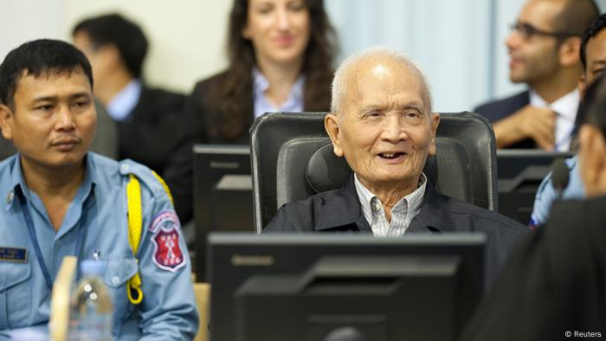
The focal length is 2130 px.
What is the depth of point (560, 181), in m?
4.859
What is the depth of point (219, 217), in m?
6.082
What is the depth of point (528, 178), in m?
5.879
